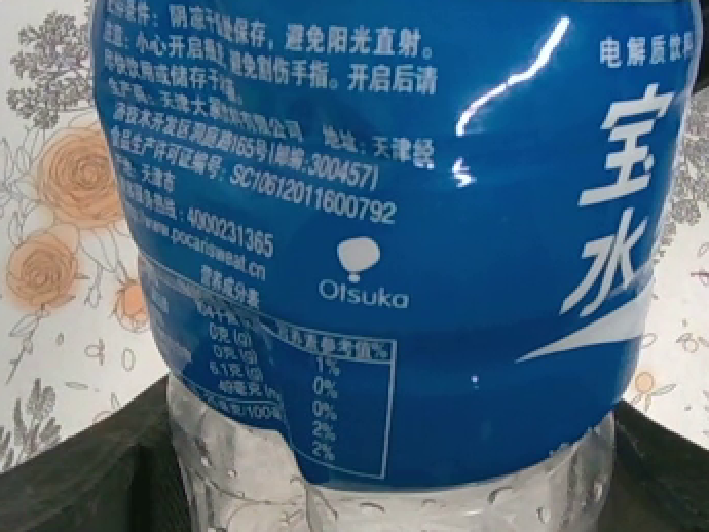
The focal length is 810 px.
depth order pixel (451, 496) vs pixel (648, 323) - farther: pixel (648, 323)
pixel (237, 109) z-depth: 69 millimetres
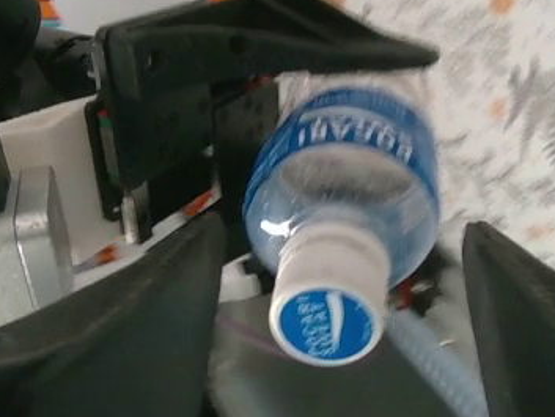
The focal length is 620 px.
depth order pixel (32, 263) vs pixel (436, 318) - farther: pixel (436, 318)
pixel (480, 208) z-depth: 487 millimetres
